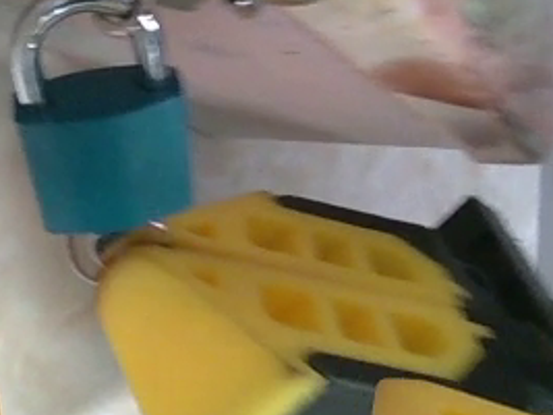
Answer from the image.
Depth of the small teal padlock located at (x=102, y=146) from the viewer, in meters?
0.113
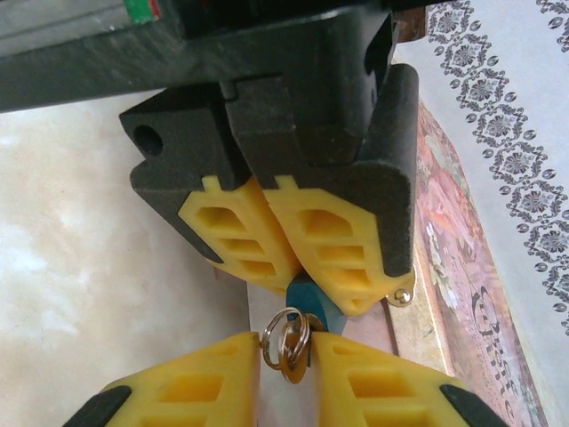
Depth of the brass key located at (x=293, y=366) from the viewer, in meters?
0.089
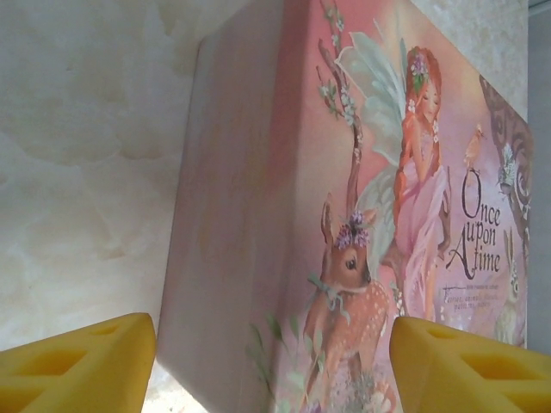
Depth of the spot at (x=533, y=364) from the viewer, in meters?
0.066
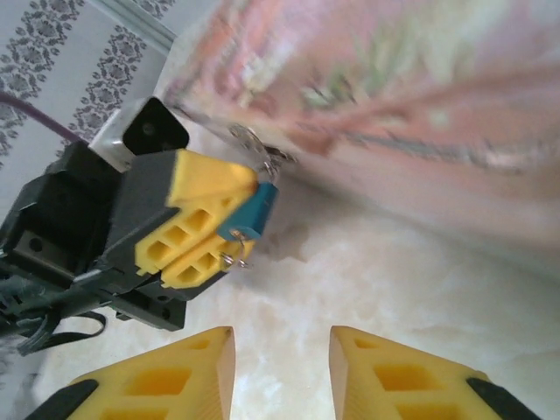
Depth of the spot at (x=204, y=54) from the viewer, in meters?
0.216
